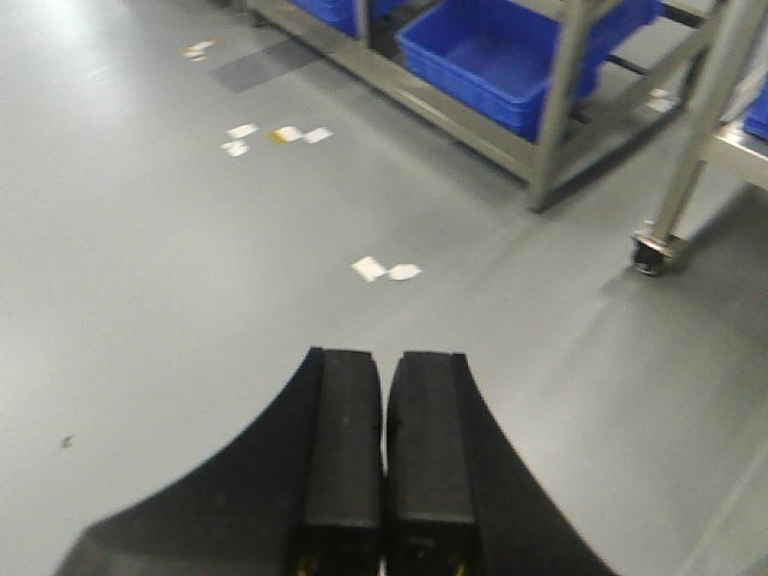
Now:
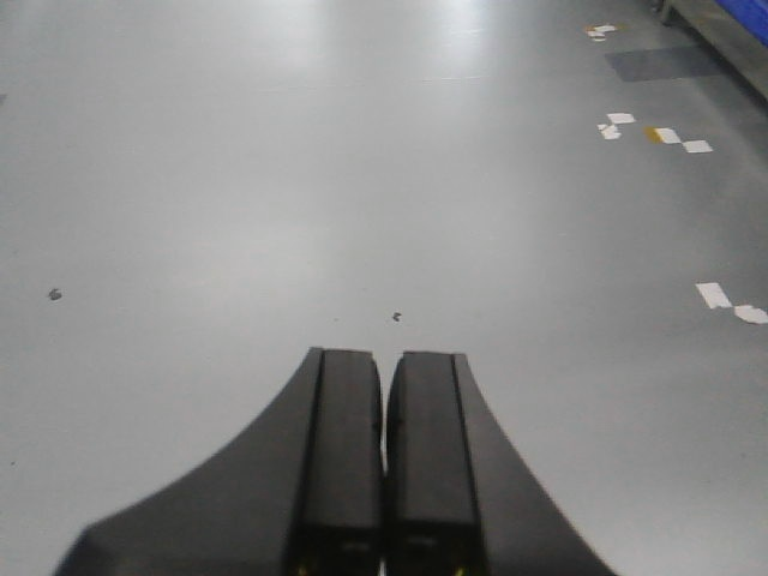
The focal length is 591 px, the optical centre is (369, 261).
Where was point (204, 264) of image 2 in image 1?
[46, 373]
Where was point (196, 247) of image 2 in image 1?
[32, 355]
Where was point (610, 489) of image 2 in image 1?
hidden
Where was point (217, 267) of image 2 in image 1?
[63, 373]
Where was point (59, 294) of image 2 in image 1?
out of view
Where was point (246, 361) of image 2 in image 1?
[119, 480]
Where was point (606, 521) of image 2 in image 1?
hidden
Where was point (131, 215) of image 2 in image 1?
out of view
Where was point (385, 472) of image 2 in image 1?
on the gripper
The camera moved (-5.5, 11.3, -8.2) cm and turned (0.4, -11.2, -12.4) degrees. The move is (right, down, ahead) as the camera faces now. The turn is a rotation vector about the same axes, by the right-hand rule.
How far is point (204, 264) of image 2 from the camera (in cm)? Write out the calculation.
In image 1: (46, 373)
Lens distortion: small
Corrected for the turn = (46, 373) rotated by (-0.4, 11.2, 12.4) degrees = (167, 313)
Disparity in y = 313 - 264 = 49 px
Pixels from centre = 313 - 261 = 52 px
Depth = (focal length * move down - pixels from centre * move ahead) / disparity = (591 * 11.3 - 52 * (-8.2)) / 49 = (6678.3 - (-426.4)) / 49 = 7104.7 / 49 = 145.0 cm
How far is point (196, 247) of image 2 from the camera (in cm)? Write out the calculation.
In image 1: (32, 355)
Lens distortion: small
Corrected for the turn = (32, 355) rotated by (-0.4, 11.2, 12.4) degrees = (159, 294)
Disparity in y = 294 - 247 = 47 px
Pixels from centre = 294 - 261 = 33 px
Depth = (focal length * move down - pixels from centre * move ahead) / disparity = (591 * 11.3 - 33 * (-8.2)) / 47 = (6678.3 - (-270.6)) / 47 = 6948.9 / 47 = 147.8 cm
